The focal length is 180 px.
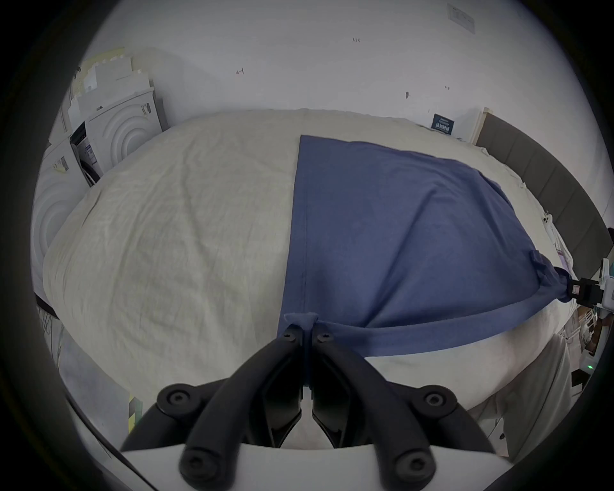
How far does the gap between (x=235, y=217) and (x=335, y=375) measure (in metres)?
0.221

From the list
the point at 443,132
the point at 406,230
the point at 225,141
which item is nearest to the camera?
the point at 406,230

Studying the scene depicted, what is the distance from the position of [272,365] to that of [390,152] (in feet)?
1.536

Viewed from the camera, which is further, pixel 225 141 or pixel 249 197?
pixel 225 141

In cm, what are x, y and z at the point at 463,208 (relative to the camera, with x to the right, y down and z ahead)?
(31.1, -7.5, 26.8)

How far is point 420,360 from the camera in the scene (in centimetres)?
13.0

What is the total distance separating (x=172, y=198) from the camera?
0.850 ft

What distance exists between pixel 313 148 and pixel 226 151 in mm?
209

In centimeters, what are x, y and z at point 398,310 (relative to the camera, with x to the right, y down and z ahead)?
(9.1, 6.4, 15.9)

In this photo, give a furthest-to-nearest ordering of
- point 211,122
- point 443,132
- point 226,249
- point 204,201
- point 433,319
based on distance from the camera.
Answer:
point 443,132, point 211,122, point 204,201, point 226,249, point 433,319

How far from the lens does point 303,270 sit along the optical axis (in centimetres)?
18.3

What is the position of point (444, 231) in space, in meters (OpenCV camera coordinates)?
(0.209, -0.022, 0.226)

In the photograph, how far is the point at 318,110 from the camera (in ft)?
2.529

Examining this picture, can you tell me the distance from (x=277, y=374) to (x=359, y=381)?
34mm

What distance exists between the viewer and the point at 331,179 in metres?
0.288

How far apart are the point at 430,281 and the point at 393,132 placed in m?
0.606

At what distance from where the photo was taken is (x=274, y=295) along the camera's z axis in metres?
0.167

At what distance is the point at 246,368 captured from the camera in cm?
6.1

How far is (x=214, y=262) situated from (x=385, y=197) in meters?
0.256

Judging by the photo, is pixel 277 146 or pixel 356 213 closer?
pixel 356 213

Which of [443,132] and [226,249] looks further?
[443,132]

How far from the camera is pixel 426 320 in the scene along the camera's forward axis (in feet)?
0.500

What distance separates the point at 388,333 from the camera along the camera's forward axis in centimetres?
13.7
